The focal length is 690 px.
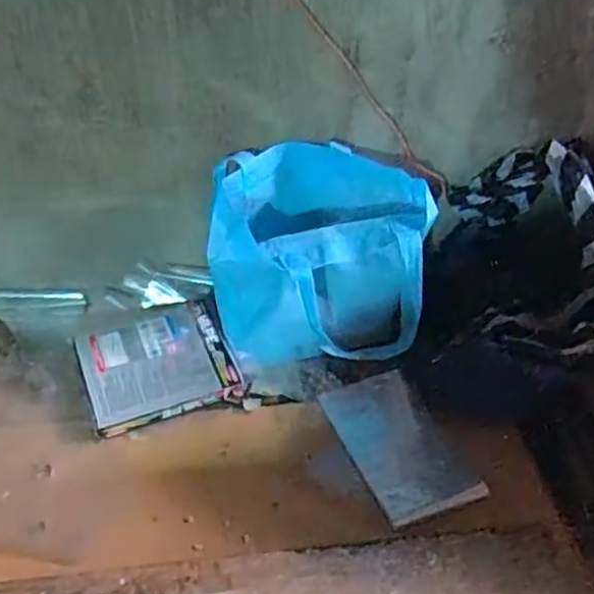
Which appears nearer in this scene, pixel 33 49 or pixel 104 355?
pixel 33 49

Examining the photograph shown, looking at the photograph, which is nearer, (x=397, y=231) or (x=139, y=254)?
(x=397, y=231)

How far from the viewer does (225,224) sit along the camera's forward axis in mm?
721

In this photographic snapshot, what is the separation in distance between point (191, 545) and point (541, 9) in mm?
636

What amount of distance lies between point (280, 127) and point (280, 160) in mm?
35

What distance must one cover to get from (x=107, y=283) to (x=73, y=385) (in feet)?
0.53

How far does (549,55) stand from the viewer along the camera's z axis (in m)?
0.74

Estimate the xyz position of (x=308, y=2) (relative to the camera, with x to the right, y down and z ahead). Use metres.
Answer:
(0.011, -0.281, 0.662)

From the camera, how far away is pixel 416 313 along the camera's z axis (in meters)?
0.75

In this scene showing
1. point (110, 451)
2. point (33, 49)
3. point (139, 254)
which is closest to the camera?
point (33, 49)

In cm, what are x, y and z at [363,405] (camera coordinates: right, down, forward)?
(7.6, 12.4, 78.8)

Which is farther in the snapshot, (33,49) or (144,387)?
(144,387)

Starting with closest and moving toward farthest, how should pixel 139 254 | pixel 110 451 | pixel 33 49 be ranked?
pixel 33 49
pixel 110 451
pixel 139 254

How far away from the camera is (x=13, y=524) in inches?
25.97

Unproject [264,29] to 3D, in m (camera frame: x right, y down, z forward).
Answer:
(-0.032, -0.260, 0.673)

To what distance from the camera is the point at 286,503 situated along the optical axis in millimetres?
688

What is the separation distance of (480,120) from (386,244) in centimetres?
18.8

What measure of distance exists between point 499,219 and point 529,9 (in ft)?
0.76

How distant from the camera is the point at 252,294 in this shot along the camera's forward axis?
77.1 cm

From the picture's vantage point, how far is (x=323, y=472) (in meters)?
0.72

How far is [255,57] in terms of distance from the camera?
694 mm

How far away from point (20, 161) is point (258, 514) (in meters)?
0.45

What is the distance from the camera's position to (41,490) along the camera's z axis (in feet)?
2.26
